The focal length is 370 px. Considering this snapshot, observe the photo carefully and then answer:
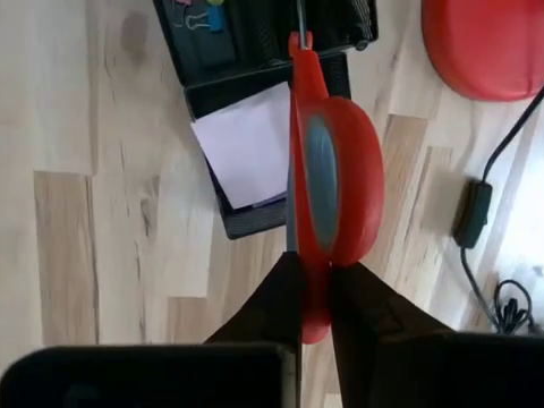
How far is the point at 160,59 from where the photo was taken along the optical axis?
257mm

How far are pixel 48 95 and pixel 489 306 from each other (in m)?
0.44

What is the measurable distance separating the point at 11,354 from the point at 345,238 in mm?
343

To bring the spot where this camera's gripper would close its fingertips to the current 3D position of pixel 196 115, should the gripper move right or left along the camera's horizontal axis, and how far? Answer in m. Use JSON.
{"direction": "left", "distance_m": 0.067}

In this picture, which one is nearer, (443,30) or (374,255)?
(443,30)

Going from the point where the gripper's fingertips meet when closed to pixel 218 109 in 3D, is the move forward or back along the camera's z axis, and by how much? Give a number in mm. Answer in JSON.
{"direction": "forward", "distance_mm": 161}

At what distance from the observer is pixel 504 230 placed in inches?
13.95

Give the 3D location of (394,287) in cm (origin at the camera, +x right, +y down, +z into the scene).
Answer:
(11.9, 8.1, 35.4)

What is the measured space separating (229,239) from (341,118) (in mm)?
232

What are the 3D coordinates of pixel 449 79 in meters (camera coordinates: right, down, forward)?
(0.141, -0.099, 0.289)

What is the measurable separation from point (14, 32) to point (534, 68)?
37.2 cm

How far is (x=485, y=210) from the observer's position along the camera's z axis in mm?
315

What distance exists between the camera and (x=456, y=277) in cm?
36.2

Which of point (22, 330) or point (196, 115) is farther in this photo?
point (22, 330)

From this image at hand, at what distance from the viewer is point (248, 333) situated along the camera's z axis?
0.198 feet

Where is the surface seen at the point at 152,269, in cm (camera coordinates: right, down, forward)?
(-9.9, 5.4, 30.5)

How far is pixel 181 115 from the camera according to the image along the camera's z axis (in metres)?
0.27

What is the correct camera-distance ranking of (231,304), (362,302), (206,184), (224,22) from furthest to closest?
(231,304) > (206,184) > (224,22) > (362,302)

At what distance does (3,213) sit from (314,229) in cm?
27.2

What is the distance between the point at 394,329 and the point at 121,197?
261 mm

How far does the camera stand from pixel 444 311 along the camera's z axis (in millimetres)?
374

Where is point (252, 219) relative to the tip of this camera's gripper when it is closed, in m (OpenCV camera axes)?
(-0.027, -0.007, 0.183)

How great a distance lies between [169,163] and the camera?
281 millimetres

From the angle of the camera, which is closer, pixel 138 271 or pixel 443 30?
pixel 443 30

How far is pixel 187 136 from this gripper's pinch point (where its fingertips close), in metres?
0.20

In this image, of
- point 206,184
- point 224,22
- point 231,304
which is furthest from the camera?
point 231,304

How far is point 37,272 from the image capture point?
11.38 inches
